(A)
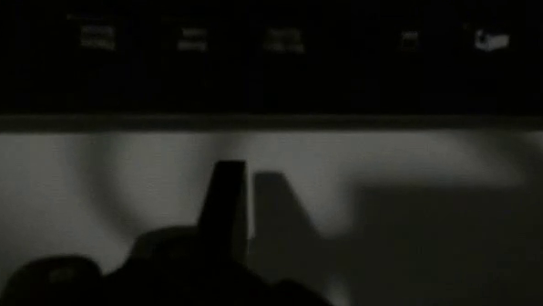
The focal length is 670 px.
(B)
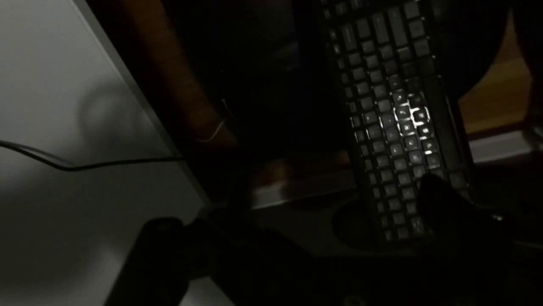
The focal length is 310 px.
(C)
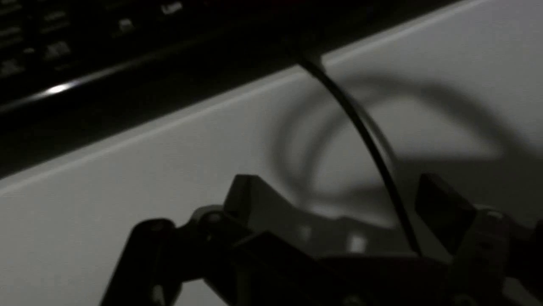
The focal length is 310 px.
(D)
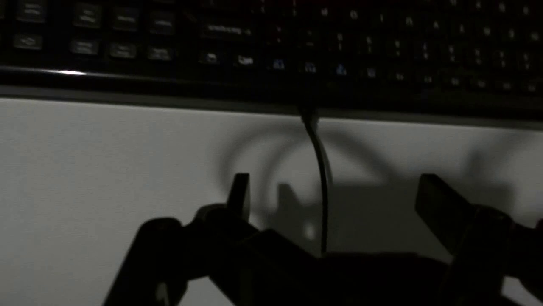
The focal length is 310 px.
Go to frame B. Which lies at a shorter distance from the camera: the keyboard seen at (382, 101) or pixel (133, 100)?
Pixel (133, 100).
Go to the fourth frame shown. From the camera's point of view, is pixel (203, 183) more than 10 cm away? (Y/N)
Y.
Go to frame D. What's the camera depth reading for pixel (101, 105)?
18.7 cm.
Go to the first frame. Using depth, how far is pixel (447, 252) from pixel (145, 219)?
8.5 cm.
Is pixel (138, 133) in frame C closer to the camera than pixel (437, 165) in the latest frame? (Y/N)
Y.
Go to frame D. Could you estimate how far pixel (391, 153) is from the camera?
22.6 cm.
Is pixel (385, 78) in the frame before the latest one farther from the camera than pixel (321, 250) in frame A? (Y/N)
N.
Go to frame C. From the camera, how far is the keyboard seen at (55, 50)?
12.7 cm.
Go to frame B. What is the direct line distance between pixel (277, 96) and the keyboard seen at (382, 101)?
20.0 cm.
